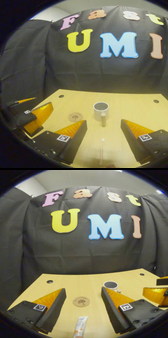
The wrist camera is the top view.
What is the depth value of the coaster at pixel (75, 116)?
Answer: approximately 38.6 cm
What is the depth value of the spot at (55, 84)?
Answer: approximately 93.5 cm
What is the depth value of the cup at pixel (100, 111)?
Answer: approximately 30.5 cm
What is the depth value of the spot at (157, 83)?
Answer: approximately 45.0 cm
